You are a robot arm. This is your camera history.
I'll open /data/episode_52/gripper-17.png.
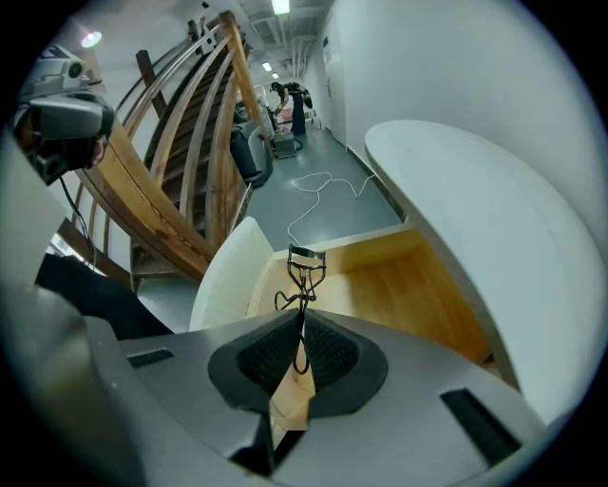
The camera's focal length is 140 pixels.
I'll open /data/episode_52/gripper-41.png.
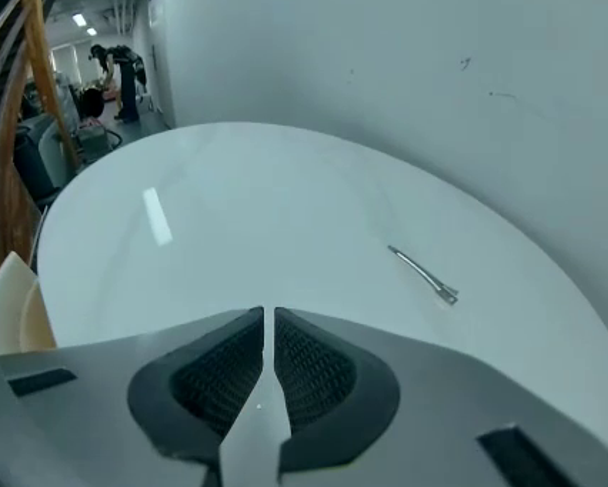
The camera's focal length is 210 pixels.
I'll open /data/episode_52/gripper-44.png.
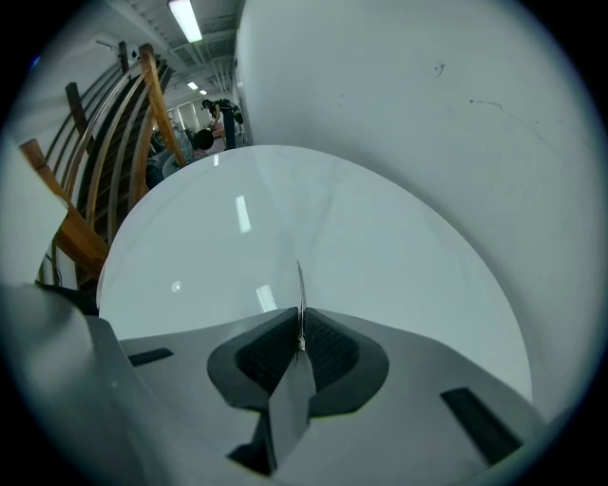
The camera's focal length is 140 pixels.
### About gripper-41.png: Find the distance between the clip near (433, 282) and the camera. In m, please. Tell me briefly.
Looks like 0.218 metres.

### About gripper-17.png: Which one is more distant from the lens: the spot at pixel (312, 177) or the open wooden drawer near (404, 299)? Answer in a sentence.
The more distant is the spot at pixel (312, 177).

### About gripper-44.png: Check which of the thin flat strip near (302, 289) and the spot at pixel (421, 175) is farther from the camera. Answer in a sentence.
I think the spot at pixel (421, 175).

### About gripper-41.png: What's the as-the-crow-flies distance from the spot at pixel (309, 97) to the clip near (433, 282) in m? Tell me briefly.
Close to 0.571 metres.

